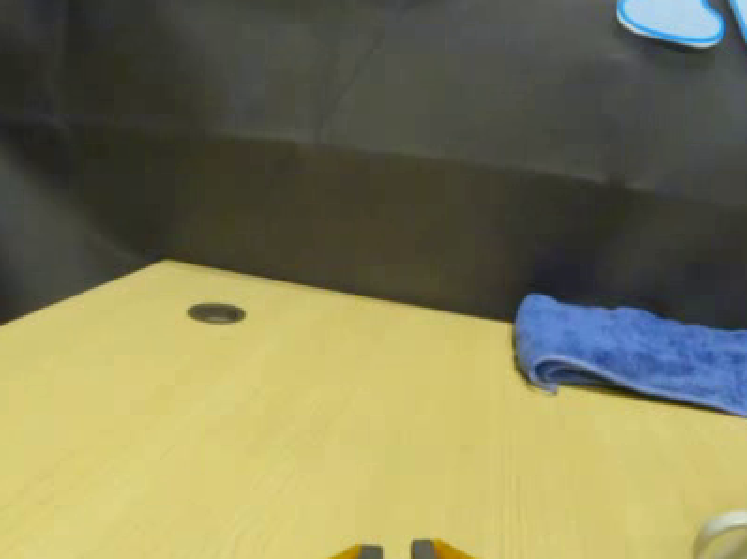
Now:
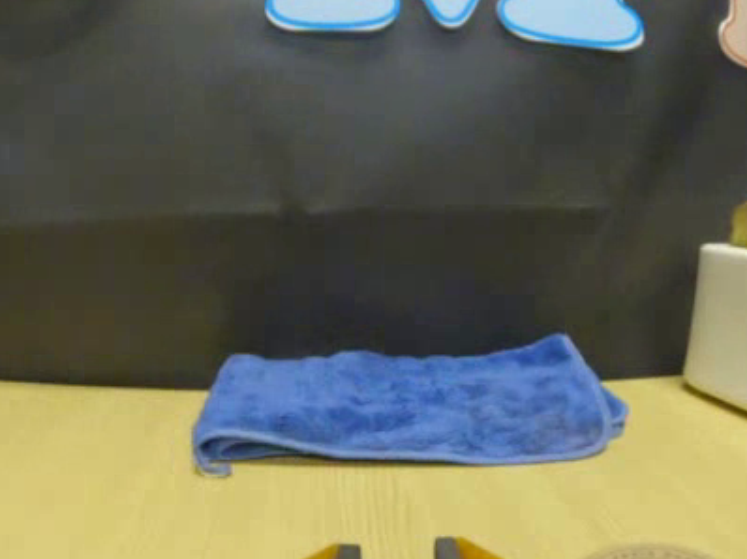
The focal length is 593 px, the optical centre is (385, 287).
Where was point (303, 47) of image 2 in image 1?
[640, 49]
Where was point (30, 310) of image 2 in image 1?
[357, 228]
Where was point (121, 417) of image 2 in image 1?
[439, 333]
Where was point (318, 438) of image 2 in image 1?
[628, 373]
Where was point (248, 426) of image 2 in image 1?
[575, 355]
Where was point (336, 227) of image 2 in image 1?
[647, 205]
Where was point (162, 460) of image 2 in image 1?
[491, 375]
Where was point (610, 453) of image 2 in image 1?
out of view
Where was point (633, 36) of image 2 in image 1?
out of view
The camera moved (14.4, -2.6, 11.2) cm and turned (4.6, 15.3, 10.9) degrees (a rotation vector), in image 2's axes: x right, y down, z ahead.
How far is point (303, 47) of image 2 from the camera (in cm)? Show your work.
Same point in image 1: (640, 49)
Lens distortion: too large to triangulate
Depth by eye: about 52.3 cm
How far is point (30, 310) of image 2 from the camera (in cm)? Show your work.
Same point in image 1: (357, 228)
Lens distortion: too large to triangulate
Depth by eye: about 52.9 cm
